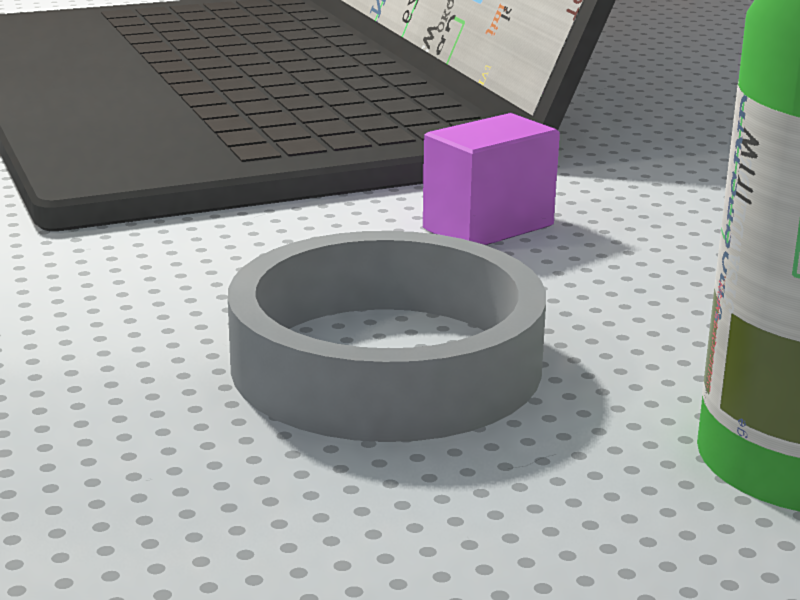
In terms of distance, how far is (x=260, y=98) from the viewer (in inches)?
24.46

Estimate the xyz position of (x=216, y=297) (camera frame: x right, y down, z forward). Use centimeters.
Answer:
(-6.0, -0.1, 46.1)

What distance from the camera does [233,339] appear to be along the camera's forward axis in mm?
399

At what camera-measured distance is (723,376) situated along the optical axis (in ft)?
1.16

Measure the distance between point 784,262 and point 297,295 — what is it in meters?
0.16

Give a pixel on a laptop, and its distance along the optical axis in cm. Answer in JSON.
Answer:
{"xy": [264, 96], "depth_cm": 62.4}

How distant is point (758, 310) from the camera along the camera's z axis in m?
0.34

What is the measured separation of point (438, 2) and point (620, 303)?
10.14 inches

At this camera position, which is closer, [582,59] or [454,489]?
[454,489]

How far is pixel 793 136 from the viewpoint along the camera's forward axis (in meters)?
0.32

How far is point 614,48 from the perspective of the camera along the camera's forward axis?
76.0 centimetres

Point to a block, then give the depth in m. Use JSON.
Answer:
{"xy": [490, 179], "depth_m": 0.493}

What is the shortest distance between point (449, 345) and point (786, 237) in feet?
0.31

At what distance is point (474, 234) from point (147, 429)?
160mm

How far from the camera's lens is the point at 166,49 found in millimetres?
695

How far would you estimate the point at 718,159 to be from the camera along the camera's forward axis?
0.59 metres

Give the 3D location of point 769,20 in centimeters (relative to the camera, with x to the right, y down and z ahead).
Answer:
(8.3, -6.3, 31.9)

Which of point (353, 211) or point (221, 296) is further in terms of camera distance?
point (353, 211)

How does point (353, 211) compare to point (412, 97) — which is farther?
point (412, 97)
